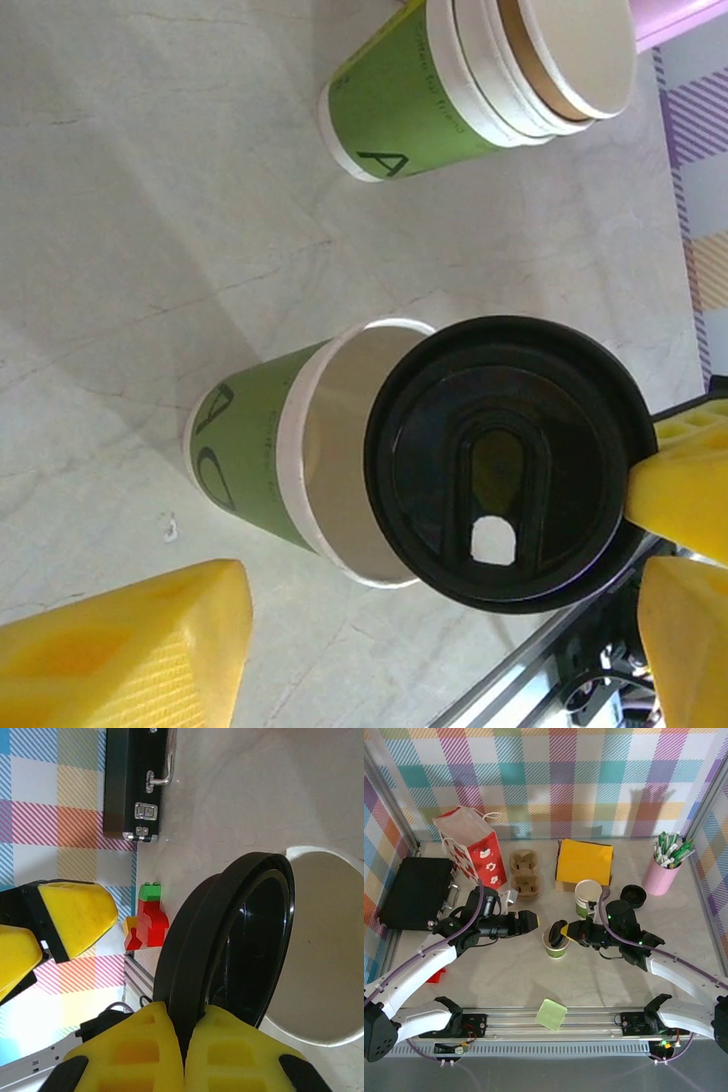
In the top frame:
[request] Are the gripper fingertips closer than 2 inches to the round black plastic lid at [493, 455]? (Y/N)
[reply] N.
